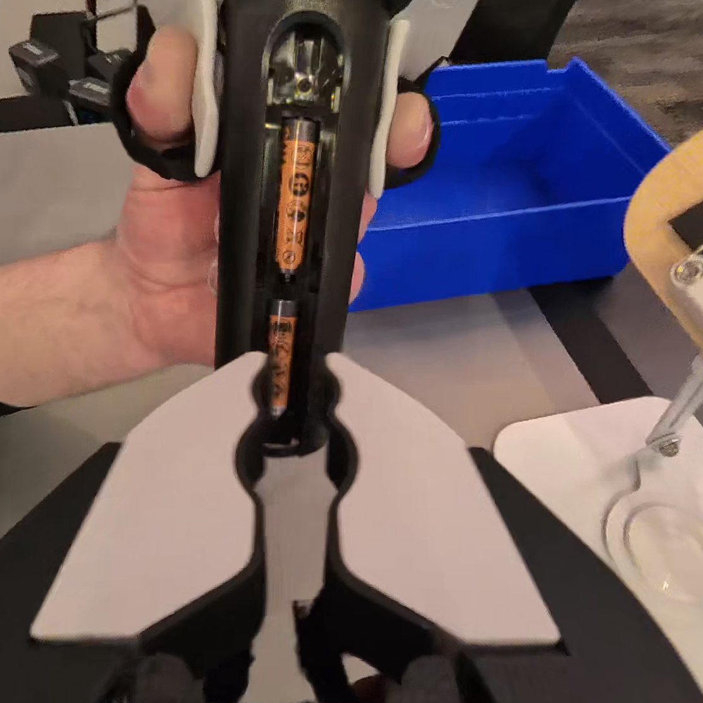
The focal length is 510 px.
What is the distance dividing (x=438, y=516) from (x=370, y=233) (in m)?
0.316

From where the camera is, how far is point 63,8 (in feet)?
3.140

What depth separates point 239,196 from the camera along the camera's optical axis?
140mm

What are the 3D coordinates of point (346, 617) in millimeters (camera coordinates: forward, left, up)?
(70, 1, -38)

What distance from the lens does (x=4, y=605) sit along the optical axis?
0.059 metres

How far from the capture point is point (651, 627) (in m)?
0.067

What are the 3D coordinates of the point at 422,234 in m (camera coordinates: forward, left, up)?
(0.393, -0.050, 0.084)

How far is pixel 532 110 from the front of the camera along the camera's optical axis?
0.581 metres

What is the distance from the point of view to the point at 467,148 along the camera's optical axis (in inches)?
23.42

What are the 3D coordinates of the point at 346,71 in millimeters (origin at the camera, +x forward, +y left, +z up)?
(137, 2, 70)

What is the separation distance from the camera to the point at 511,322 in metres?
0.473

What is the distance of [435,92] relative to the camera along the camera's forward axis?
0.540 m

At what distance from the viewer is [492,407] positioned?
41.6 centimetres
